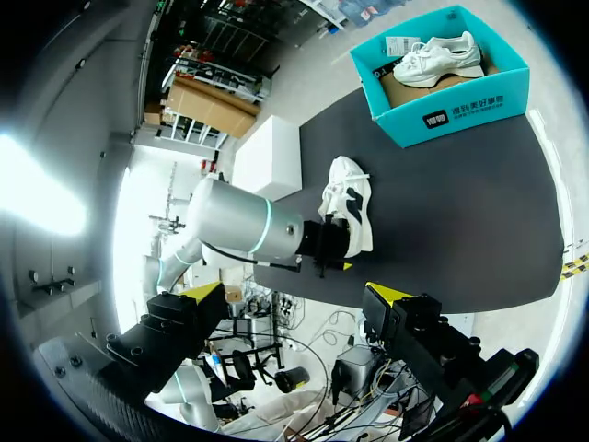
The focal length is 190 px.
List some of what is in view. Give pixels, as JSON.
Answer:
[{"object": "teal shoebox", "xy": [451, 105]}]

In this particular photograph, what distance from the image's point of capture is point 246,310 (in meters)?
2.226

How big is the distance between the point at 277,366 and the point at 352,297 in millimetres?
2135

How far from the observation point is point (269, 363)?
1988 millimetres

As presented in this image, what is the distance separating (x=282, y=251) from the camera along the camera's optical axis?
32.2 centimetres

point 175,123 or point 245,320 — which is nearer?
point 245,320

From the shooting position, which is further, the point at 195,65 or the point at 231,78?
the point at 231,78

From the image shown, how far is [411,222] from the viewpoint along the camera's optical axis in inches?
15.92

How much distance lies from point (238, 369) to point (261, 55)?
654.5 cm

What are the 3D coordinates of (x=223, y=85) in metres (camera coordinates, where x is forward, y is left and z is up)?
(2.620, 1.257, 2.277)

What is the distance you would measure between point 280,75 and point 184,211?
10.834 feet

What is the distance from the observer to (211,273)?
3548 millimetres

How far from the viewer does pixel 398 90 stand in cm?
42.9

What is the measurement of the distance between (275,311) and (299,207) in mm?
1703

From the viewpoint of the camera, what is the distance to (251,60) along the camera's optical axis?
12.234 ft

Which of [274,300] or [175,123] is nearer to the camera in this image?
[274,300]

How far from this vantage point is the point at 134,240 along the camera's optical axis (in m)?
3.272

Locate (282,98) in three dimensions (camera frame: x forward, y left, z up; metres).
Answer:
(2.600, 0.202, 1.821)
